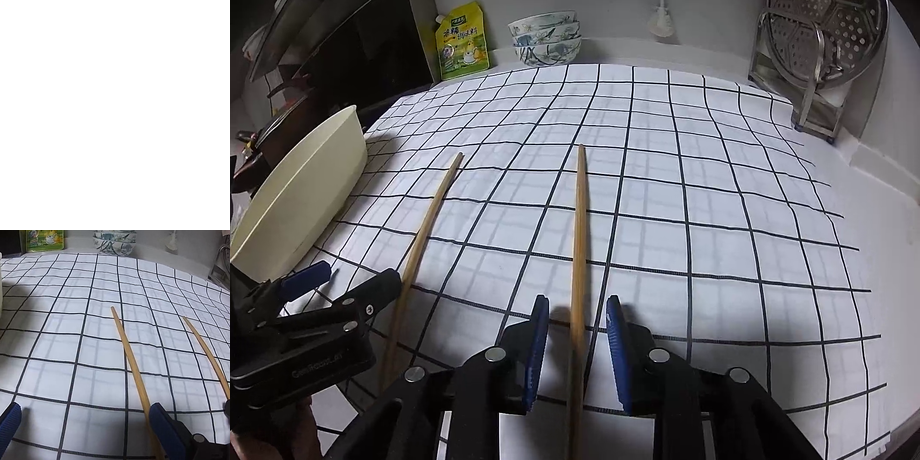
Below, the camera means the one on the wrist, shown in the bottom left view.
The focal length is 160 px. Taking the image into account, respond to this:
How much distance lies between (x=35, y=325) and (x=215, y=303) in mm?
394

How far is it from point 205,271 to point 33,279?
23.39 inches

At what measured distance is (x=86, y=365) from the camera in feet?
0.482

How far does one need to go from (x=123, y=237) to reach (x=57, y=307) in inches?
10.77

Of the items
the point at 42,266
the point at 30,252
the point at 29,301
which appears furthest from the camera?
the point at 30,252

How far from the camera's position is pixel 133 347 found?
17.3 centimetres

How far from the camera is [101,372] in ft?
0.473

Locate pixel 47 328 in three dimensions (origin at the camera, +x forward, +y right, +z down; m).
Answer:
(0.172, -0.077, -0.021)

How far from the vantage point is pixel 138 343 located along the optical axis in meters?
0.180

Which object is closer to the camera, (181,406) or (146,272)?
(181,406)

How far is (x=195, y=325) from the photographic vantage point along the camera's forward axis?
239 millimetres

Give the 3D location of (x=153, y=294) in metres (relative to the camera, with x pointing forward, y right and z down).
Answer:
(0.279, 0.073, -0.093)

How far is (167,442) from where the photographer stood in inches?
3.16

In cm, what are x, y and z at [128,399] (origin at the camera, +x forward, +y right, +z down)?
(13.0, 1.2, 4.6)

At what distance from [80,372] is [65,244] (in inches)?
19.12

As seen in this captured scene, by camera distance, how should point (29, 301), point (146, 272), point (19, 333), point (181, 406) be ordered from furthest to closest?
point (146, 272)
point (29, 301)
point (19, 333)
point (181, 406)

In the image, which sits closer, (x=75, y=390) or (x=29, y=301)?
(x=75, y=390)

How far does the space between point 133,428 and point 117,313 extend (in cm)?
14.5

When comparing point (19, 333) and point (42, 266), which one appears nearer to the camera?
point (19, 333)

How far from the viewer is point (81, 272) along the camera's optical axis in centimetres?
29.7

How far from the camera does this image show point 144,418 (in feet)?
0.398

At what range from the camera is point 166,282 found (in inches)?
13.26

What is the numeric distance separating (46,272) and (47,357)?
0.223 m
